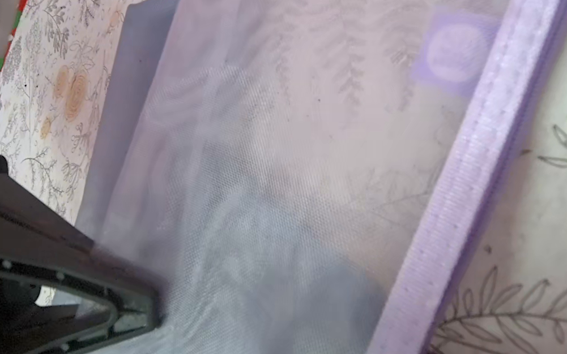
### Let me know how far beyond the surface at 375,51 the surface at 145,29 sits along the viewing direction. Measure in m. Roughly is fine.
0.11 m

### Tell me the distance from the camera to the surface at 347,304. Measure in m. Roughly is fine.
0.12 m

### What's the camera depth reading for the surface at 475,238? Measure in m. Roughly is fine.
0.10 m

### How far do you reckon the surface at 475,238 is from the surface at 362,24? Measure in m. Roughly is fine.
0.07 m

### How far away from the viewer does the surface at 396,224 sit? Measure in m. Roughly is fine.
0.11 m

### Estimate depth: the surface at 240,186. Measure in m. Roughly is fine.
0.15 m

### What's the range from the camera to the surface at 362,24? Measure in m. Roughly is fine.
0.13 m

